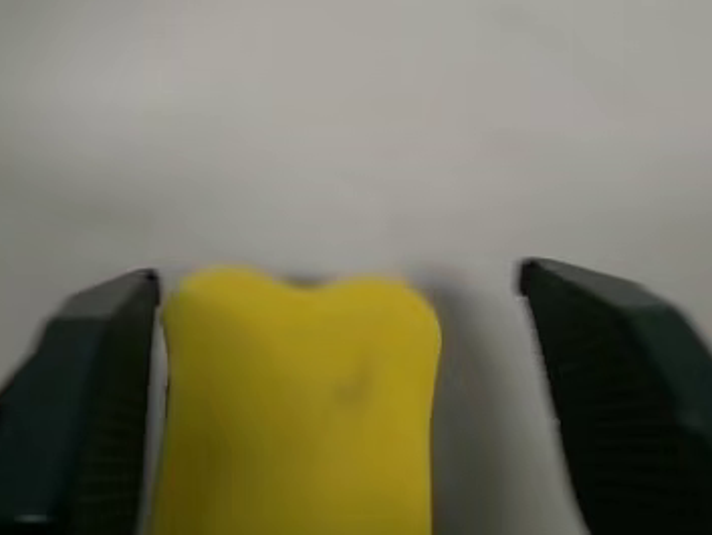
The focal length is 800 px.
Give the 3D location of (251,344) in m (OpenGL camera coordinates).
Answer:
(-0.013, -0.009, -0.097)

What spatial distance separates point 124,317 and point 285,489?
0.089 feet

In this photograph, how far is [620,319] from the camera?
83mm

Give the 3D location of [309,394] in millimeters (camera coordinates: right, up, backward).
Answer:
(-6, -15, -96)

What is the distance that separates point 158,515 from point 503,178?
0.246 feet

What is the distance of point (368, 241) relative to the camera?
0.12 metres

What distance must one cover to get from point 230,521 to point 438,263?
0.169 ft

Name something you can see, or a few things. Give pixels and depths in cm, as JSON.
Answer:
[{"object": "eraser", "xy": [283, 485], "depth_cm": 9.1}]

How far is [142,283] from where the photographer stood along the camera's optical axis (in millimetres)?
93

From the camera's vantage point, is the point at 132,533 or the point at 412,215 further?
the point at 412,215

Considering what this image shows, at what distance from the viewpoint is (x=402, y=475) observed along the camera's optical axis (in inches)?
3.75

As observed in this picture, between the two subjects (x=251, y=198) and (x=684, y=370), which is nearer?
(x=684, y=370)

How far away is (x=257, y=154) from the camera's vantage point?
5.01 inches

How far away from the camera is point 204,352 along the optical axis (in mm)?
97

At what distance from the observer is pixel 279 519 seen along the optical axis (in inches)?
3.51

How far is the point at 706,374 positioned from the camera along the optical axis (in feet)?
0.25

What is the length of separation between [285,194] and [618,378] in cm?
6.0
